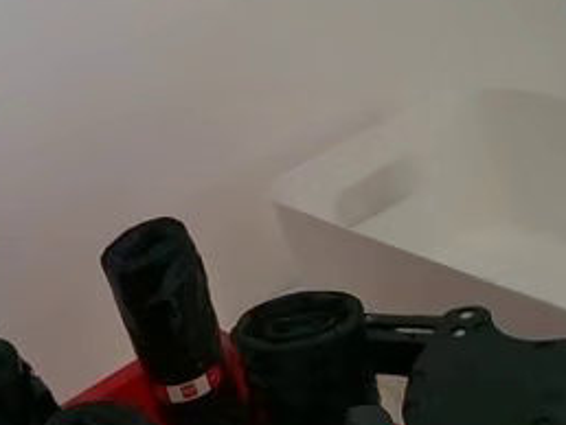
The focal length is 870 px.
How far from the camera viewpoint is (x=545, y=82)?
31.86 inches

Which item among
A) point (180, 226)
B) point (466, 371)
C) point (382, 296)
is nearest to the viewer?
point (466, 371)

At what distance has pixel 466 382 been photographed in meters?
0.298

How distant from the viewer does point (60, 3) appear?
1.665 feet

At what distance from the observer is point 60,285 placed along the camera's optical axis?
1.804 feet

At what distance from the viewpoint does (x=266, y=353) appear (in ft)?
1.019

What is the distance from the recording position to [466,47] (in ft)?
2.419

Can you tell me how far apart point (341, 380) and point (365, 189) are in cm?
30.2

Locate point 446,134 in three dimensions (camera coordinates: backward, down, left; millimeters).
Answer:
(-631, -55, -112)

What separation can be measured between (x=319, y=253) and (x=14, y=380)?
21.6cm

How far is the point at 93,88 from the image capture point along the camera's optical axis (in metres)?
0.534

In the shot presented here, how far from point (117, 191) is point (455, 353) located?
0.308m

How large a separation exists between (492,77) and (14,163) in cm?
43.1

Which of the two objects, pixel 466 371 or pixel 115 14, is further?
pixel 115 14

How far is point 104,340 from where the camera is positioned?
0.580 m

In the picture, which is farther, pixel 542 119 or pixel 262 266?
pixel 262 266

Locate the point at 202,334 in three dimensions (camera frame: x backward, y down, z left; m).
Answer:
(-0.414, 0.057, 0.039)

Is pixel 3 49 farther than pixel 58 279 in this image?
No

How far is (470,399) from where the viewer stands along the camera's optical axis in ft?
0.956

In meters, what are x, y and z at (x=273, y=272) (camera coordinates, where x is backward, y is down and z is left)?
(-0.660, 0.045, 0.009)

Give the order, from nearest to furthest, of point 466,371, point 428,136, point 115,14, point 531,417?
point 531,417, point 466,371, point 115,14, point 428,136

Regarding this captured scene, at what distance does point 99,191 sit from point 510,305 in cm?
26.8

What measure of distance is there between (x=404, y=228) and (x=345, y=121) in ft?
0.325
